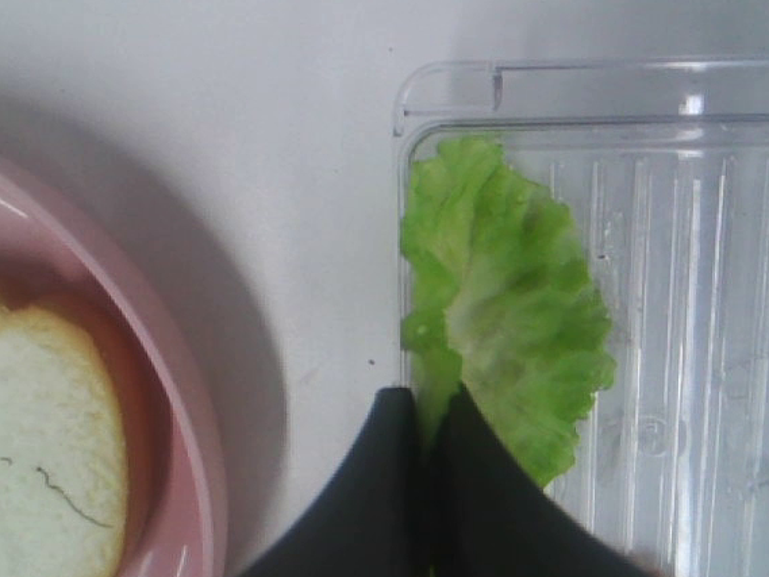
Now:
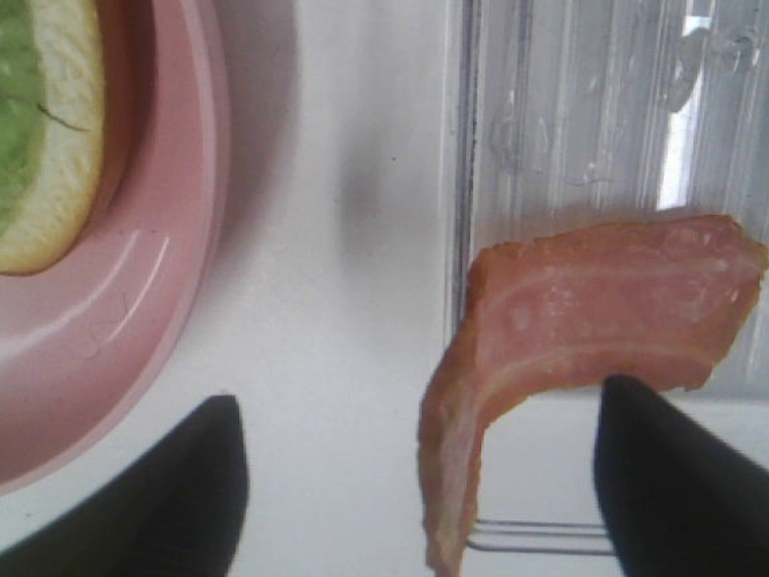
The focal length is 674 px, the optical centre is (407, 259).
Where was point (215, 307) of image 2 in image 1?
out of view
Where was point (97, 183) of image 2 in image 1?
[117, 564]
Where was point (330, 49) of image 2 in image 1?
[314, 427]
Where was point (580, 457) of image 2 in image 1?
out of view
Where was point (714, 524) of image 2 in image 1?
on the gripper
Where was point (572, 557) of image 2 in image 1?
out of view
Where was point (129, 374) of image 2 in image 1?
out of view
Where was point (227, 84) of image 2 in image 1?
[229, 456]
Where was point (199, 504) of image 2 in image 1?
on the gripper
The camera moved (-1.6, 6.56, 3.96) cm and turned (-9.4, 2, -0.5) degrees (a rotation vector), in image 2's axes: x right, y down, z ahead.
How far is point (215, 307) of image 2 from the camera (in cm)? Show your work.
Match in image 1: out of view, so can't triangulate
Estimated depth: about 18.5 cm
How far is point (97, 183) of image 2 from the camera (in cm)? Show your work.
Match in image 1: (117, 564)
Lens distortion: small
Without the rotation = (117, 564) rotated by (9.4, -2, 0.5) degrees = (104, 440)
Parallax in y = 440 - 183 = 257 px
Pixels from centre = 440 - 259 = 181 px
Depth = (focal length * move down - pixels from centre * move ahead) / parallax = (674 * 6.56 - 181 * 3.96) / 257 = (4421.44 - 716.76) / 257 = 3704.68 / 257 = 14.4 cm
